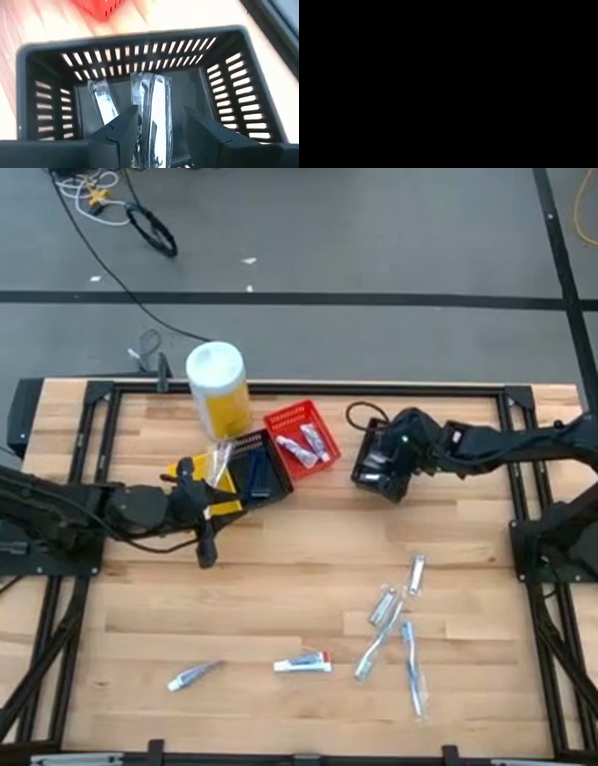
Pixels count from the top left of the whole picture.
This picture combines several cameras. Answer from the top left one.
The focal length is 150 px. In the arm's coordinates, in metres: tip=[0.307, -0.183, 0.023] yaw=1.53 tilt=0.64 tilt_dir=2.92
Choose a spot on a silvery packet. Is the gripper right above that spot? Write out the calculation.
Silvery packet: at (151, 98)
Where the gripper would land: (158, 113)
Offset right in the picture: about -0.004 m
Offset up in the picture: about 0.012 m
Picture right, in the arm's axes = (cos(yaw), sin(yaw)) = (cos(1.53), sin(1.53)) = (0.041, 0.999)
Picture up, in the arm's axes = (-sin(yaw), cos(yaw)) = (-0.999, 0.041)
Move = offset right * picture right + offset up * picture up = -0.004 * (0.041, 0.999) + 0.012 * (-0.999, 0.041) = (-0.012, -0.004) m
New position = tip + move = (0.307, -0.183) + (-0.012, -0.004) = (0.295, -0.187) m
Length of the move = sqrt((-0.012)^2 + (-0.004)^2) = 0.013 m
Lined up (within 0.02 m)? 0.013 < 0.02, so yes
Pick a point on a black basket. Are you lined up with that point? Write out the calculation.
Black basket: at (140, 51)
Where the gripper would land: (158, 113)
Offset right in the picture: about -0.017 m
Offset up in the picture: about 0.042 m
Picture right, in the arm's axes = (cos(yaw), sin(yaw)) = (cos(1.53), sin(1.53)) = (0.041, 0.999)
Picture up, in the arm's axes = (-sin(yaw), cos(yaw)) = (-0.999, 0.041)
Move = offset right * picture right + offset up * picture up = -0.017 * (0.041, 0.999) + 0.042 * (-0.999, 0.041) = (-0.043, -0.015) m
New position = tip + move = (0.307, -0.183) + (-0.043, -0.015) = (0.264, -0.198) m
Length of the move = sqrt((-0.043)^2 + (-0.015)^2) = 0.046 m
Lined up (within 0.02 m)? 0.046 >= 0.02, so no
